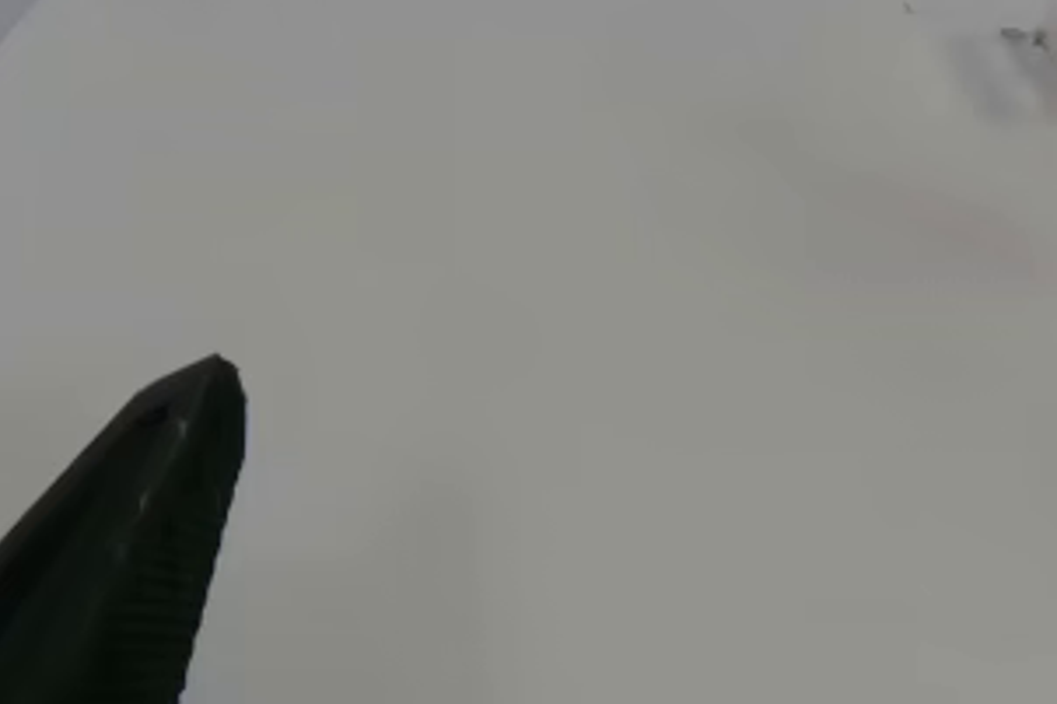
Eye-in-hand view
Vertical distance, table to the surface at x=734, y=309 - 0 inches
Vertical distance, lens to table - 9 inches
